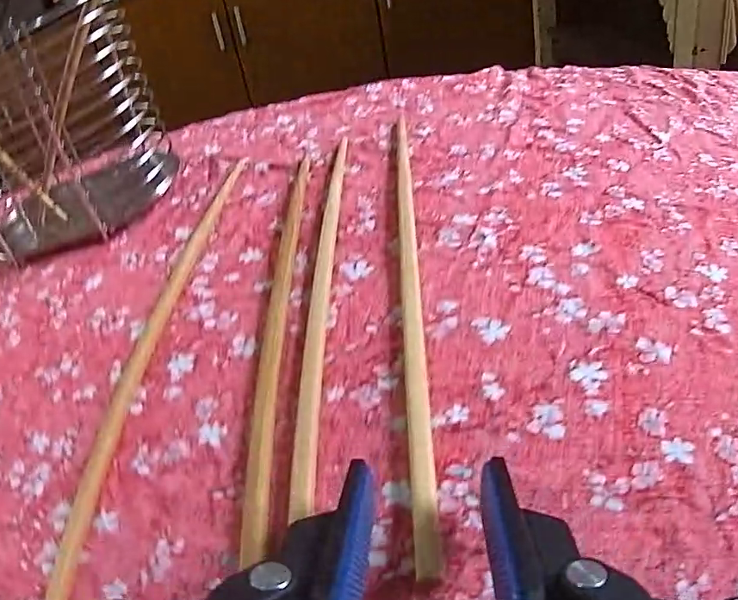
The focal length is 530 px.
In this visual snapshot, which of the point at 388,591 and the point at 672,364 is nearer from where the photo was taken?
the point at 388,591

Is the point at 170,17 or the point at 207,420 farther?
the point at 170,17

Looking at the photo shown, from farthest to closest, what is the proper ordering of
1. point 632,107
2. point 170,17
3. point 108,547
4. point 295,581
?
point 170,17 → point 632,107 → point 108,547 → point 295,581

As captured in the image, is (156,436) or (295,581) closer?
(295,581)

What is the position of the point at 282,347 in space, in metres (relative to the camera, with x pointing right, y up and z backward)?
(-0.030, -0.016, -0.182)

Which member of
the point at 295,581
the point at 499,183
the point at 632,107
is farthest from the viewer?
the point at 632,107

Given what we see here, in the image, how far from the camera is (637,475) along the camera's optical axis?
0.401 feet

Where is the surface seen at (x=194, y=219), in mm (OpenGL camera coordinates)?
(-91, 43, -264)

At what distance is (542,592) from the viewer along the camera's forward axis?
0.069 m

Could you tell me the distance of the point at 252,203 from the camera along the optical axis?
26.2 cm

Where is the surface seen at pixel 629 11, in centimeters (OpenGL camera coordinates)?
(64.0, 76.6, -110.3)

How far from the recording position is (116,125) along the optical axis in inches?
9.76

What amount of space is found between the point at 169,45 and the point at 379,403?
4.424 feet

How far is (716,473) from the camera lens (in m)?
0.116

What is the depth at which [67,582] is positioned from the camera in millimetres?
124

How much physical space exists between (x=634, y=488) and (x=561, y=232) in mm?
115

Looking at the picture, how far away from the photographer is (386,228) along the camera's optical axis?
226 mm

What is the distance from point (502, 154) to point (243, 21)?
3.862 ft

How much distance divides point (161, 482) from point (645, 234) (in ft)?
0.666

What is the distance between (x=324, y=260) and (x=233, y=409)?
0.232 ft

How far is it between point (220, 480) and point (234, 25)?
4.292 feet

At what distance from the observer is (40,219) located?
0.263 meters

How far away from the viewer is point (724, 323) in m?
0.153
